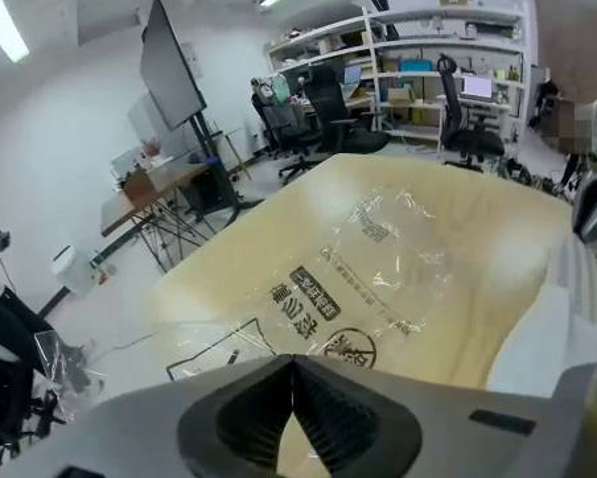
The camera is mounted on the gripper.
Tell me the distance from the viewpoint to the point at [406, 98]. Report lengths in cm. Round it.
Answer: The range from the camera to the point at [406, 98] is 219cm.
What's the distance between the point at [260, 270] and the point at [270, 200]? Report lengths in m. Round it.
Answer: The point at [260, 270] and the point at [270, 200] are 0.20m apart.
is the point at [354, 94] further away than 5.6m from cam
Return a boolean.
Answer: false
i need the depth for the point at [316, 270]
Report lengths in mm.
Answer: From the viewpoint of this photo, the point at [316, 270] is 237mm away.
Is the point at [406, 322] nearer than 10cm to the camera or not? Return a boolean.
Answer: false
